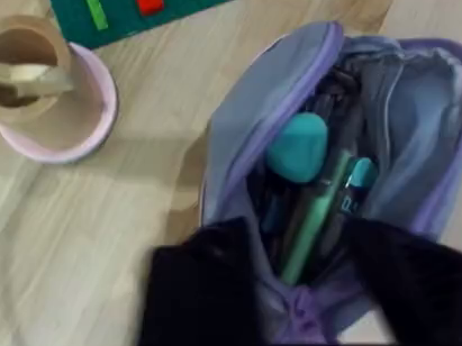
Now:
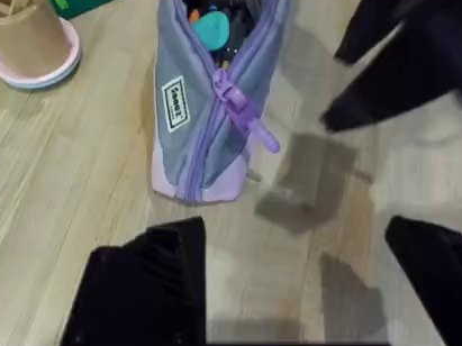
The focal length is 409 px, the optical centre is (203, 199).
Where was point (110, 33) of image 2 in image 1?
[160, 79]
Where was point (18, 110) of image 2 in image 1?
[28, 183]
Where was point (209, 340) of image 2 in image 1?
out of view
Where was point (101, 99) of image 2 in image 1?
[135, 187]
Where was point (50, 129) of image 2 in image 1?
[65, 221]
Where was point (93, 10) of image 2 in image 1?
[141, 35]
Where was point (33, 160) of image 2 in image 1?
[41, 261]
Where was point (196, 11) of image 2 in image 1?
hidden
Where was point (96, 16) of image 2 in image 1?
[143, 46]
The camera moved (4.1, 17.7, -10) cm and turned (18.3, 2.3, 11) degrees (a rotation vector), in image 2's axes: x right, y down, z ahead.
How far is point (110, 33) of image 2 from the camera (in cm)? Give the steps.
Match in image 1: (160, 79)
Lens distortion: small
With the camera's turn undone = (160, 79) rotated by (-18.3, -2.3, -11) degrees = (136, 223)
Parallax in y = 223 - 33 = 190 px
Pixels from centre = 223 - 199 = 24 px
Depth = (focal length * move down - pixels from centre * move ahead) / parallax = (409 * 17.7 - 24 * (-10)) / 190 = (7239.3 - (-240)) / 190 = 7479.3 / 190 = 39.4 cm
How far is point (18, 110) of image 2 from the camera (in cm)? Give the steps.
Match in image 1: (28, 183)
Lens distortion: small
With the camera's turn undone = (28, 183) rotated by (-18.3, -2.3, -11) degrees = (11, 356)
Parallax in y = 356 - 110 = 246 px
Pixels from centre = 356 - 199 = 157 px
Depth = (focal length * move down - pixels from centre * move ahead) / parallax = (409 * 17.7 - 157 * (-10)) / 246 = (7239.3 - (-1570)) / 246 = 8809.3 / 246 = 35.8 cm
